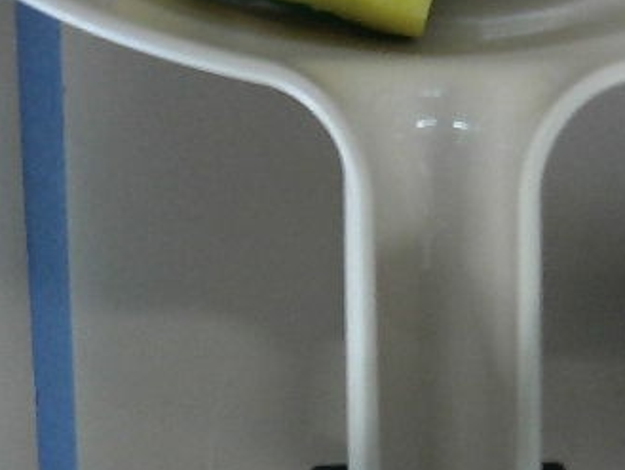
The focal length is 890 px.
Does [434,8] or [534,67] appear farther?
[434,8]

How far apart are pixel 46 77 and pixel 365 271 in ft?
0.340

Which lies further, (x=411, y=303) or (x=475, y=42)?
(x=475, y=42)

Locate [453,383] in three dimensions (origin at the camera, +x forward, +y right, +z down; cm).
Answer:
(14.8, 2.4, 2.5)

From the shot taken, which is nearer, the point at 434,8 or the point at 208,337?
the point at 434,8

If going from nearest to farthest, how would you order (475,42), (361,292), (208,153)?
(361,292), (475,42), (208,153)

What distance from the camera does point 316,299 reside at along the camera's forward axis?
215 mm

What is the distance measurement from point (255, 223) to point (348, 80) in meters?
0.072

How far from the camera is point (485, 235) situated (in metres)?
0.146

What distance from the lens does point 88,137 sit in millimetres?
211

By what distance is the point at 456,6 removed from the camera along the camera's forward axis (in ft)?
0.610

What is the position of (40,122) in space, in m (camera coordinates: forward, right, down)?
(0.211, -0.062, -0.026)

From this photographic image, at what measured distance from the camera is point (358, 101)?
14.7 centimetres

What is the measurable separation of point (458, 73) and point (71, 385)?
13.0 cm

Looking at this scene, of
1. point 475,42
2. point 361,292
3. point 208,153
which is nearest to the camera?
point 361,292

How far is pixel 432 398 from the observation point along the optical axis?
0.487 feet

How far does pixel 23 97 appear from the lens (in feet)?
0.690

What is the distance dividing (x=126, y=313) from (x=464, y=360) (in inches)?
3.98

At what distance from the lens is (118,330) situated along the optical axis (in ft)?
0.723

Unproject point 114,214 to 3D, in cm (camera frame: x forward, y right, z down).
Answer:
(21.4, -4.6, -0.5)

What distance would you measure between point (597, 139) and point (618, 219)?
0.064ft

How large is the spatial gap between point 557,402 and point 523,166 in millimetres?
95

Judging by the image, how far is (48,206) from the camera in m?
0.215
